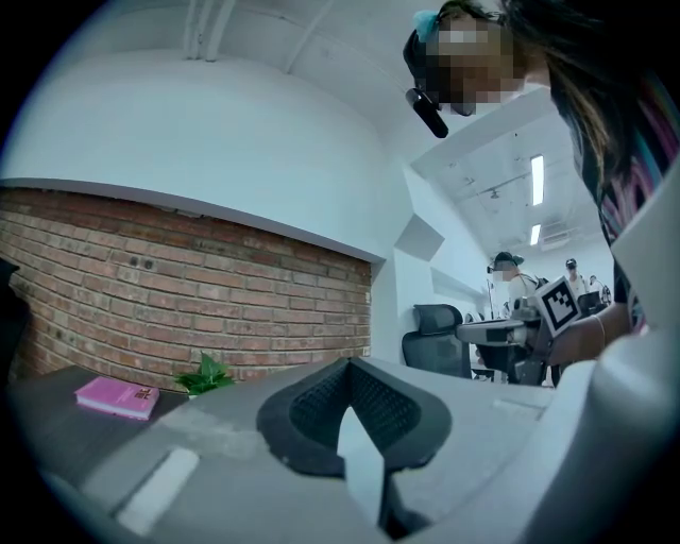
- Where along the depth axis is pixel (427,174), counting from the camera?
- Around 103.0 cm.
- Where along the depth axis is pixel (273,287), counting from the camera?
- Around 63.4 cm.
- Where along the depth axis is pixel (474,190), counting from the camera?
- Around 201.6 cm.
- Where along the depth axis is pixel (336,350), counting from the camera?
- Around 73.6 cm.
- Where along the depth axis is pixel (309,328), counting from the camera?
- Around 68.5 cm.
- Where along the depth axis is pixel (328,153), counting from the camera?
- Around 80.0 cm.
